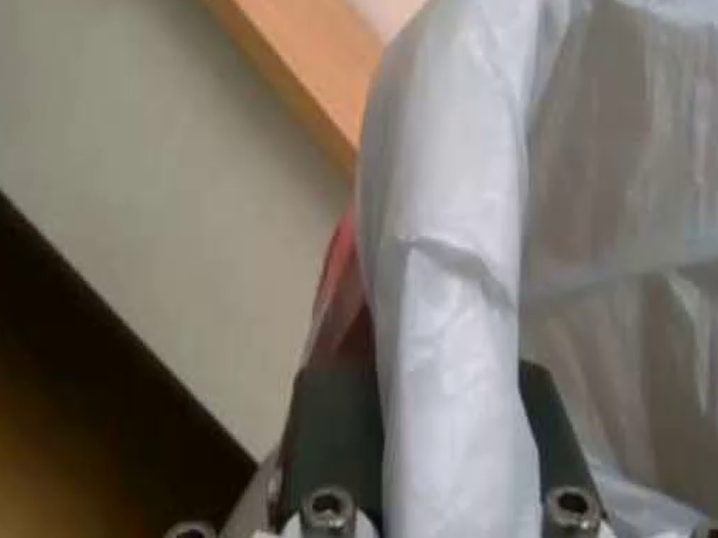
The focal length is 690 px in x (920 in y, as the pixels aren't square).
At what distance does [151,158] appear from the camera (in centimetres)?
38.6

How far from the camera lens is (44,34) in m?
0.37

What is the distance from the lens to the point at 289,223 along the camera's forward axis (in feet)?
1.27

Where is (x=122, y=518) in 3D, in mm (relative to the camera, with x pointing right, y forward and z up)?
(-221, 629, -175)

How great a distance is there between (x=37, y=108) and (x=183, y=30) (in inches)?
3.69

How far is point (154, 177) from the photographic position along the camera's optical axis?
389 mm

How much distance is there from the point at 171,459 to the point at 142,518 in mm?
77

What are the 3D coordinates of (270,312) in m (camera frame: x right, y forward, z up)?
(-0.052, 0.404, -0.020)

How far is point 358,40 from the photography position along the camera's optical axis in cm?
59.5

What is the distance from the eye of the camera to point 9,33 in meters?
0.38

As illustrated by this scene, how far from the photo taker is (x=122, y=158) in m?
0.39

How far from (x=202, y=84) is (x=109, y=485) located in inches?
15.19

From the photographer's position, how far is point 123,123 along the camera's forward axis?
0.38 m

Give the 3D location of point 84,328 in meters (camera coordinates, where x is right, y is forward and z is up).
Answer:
(-0.296, 0.736, -0.048)

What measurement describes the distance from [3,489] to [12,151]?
0.873 ft

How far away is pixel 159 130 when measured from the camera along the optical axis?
0.38m
